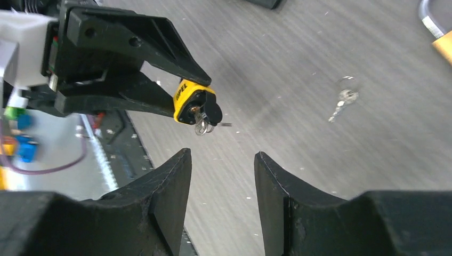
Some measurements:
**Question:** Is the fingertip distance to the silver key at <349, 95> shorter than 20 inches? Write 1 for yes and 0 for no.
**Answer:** 1

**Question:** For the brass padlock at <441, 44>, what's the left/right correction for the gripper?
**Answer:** Something like 8.3 inches right.

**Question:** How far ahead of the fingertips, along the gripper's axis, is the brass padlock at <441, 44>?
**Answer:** 4.9 inches from the fingertips.

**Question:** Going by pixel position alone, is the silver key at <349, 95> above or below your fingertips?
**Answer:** In the photo, the silver key at <349, 95> is above the fingertips.

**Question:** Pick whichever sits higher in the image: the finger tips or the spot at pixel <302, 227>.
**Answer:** In the image, the finger tips appear higher than the spot at pixel <302, 227>.

